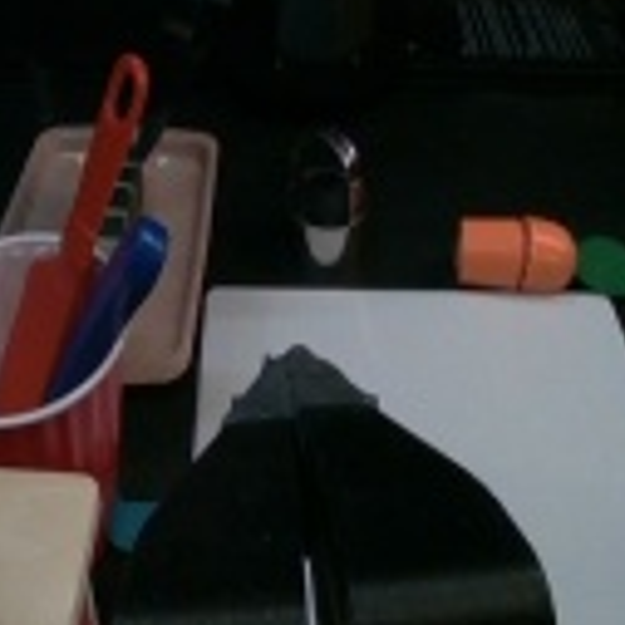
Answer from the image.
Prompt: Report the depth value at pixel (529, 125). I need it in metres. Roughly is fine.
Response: 0.61 m

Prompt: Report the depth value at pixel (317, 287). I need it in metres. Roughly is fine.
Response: 0.49 m

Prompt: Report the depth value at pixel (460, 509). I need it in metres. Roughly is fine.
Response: 0.09 m

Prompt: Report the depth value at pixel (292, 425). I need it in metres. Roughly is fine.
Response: 0.12 m

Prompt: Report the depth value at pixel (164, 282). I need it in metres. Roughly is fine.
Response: 0.48 m

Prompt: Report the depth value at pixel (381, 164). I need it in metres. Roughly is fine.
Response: 0.57 m

